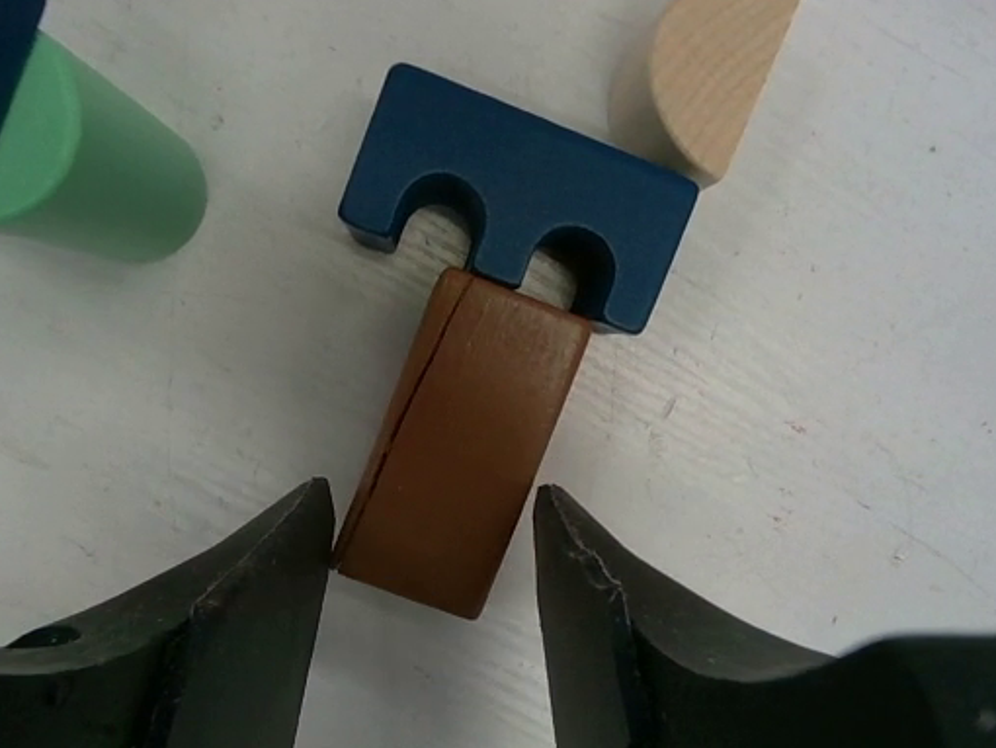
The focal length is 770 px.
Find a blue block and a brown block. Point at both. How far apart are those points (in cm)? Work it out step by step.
Blue block: at (530, 182), depth ≈ 13.5 cm
Brown block: at (495, 358), depth ≈ 13.6 cm
Offset in the image plane ≈ 3.1 cm
Depth offset = 13.6 - 13.5 = 0.1 cm
Straight-line distance = sqrt(offset in the image plane^2 + depth offset^2) = sqrt(3.1^2 + 0.1^2) = 3.1 cm
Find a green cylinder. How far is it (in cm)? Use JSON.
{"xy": [86, 172], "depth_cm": 10.7}
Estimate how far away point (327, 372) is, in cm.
16.6
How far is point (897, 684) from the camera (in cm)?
3.3
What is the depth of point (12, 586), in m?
0.17
